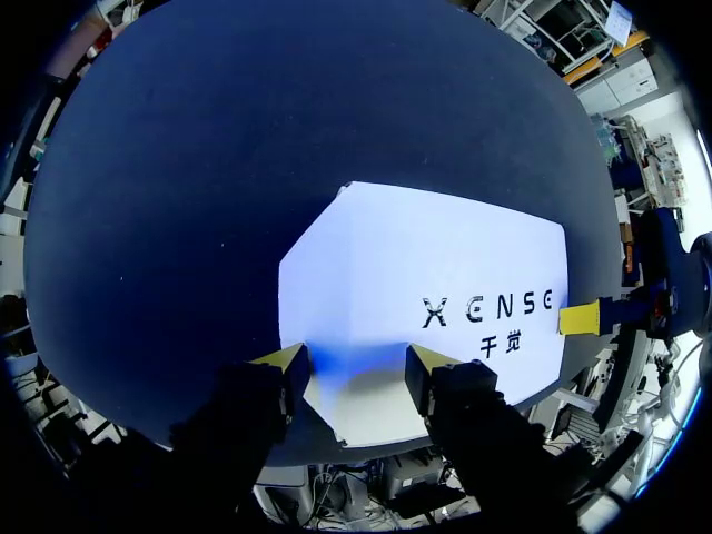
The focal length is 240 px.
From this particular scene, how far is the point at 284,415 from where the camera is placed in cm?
7.1

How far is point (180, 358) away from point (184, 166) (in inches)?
5.47

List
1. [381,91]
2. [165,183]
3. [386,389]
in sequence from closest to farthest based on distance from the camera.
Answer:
1. [386,389]
2. [165,183]
3. [381,91]

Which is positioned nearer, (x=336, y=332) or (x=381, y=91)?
(x=336, y=332)

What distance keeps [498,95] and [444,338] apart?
0.291 meters

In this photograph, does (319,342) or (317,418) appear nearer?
(319,342)

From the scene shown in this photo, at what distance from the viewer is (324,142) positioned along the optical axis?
0.149 m

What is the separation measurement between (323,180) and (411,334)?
109mm

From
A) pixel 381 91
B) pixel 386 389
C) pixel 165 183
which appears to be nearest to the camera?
pixel 386 389

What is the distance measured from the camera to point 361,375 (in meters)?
0.100

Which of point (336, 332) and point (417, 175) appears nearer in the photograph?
point (336, 332)

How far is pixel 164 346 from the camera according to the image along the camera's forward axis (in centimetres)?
11.8

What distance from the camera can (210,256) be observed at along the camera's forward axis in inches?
5.14

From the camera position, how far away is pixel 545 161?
0.672 ft

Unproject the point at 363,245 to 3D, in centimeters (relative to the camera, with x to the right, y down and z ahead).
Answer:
(0.2, -0.7, 10.6)

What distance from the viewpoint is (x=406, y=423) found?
0.105 metres

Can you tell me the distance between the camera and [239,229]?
0.135 m

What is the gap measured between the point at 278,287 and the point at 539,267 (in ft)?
0.581

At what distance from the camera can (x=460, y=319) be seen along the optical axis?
112 mm

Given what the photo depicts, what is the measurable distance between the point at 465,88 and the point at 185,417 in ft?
1.334

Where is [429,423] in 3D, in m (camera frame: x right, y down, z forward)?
(0.027, 0.061, 0.069)

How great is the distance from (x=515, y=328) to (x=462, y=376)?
7.9 centimetres

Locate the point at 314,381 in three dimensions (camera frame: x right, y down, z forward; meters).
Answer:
(-0.023, 0.064, 0.112)
